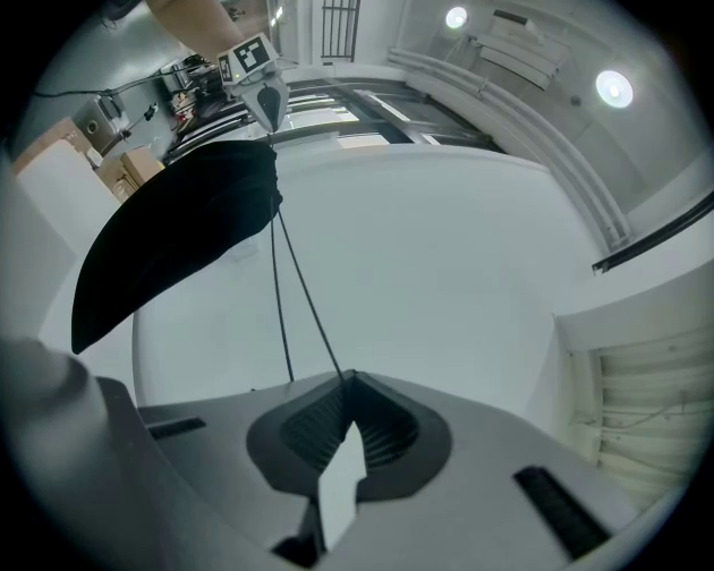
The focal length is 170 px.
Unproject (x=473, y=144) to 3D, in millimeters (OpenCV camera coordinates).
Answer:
(1675, -2033, 1739)

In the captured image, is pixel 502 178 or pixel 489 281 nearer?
pixel 489 281

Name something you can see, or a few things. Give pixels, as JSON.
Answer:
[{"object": "bag", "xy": [173, 240]}]

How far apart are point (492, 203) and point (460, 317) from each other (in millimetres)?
713

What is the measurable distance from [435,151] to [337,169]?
62.6 centimetres

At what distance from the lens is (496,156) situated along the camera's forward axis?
3.066 ft

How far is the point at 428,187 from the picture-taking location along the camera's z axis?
0.69 m

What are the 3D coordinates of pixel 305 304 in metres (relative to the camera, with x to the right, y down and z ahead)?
(-0.149, 0.054, 0.481)

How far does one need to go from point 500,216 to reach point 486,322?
0.60m

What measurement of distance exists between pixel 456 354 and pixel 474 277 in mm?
293

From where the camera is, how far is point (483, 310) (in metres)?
0.53

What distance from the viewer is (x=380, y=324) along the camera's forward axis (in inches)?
19.00

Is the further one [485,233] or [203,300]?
[485,233]

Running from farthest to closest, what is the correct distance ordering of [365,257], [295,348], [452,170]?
[452,170]
[365,257]
[295,348]

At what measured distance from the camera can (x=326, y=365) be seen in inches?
17.12

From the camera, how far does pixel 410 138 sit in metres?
1.20

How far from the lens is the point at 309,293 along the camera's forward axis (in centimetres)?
49.2

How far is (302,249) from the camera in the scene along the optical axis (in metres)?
0.53
